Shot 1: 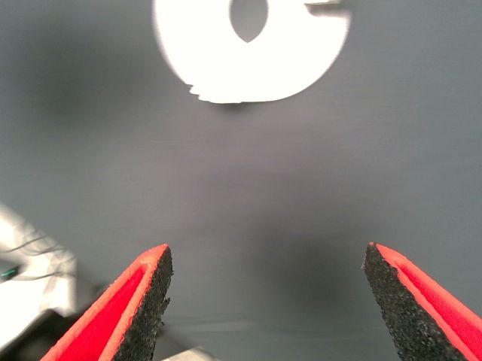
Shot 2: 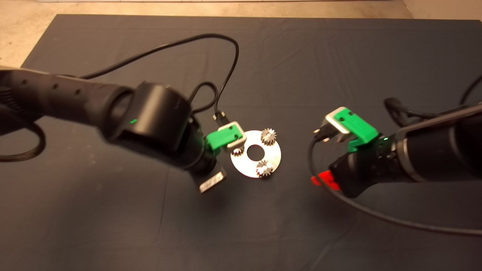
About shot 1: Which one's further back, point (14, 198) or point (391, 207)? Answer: I'd go with point (14, 198).
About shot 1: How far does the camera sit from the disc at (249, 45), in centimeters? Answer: Around 22.9 centimetres.
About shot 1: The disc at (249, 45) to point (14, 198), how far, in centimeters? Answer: About 26.8 centimetres apart.
